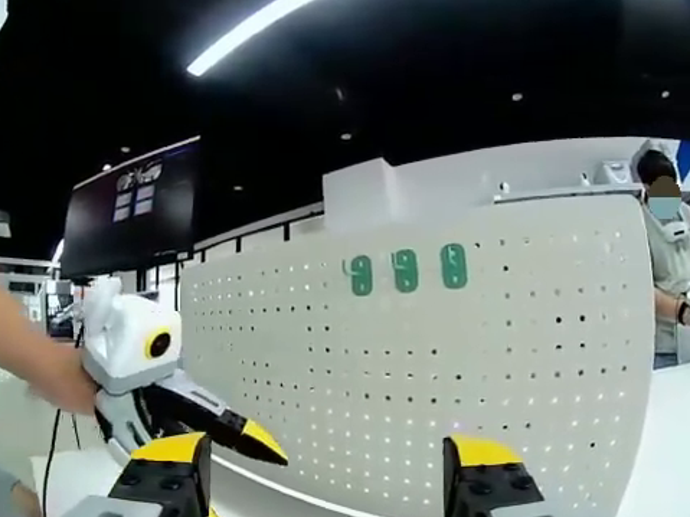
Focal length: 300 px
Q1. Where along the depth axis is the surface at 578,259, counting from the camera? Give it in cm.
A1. 23.0 centimeters.

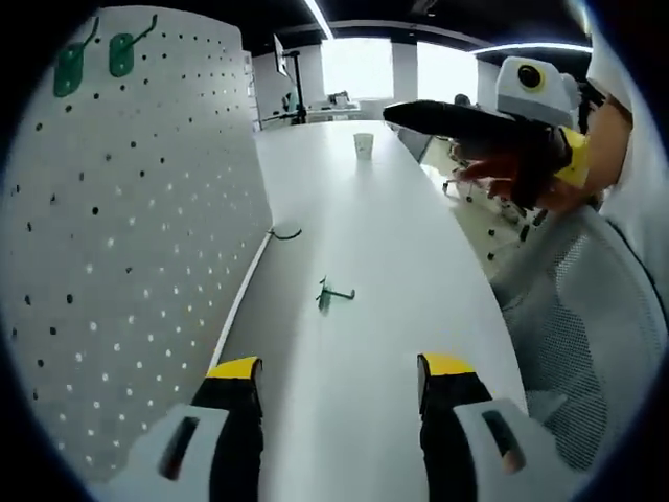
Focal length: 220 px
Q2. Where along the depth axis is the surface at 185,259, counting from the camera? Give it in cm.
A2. 17.5 centimeters.

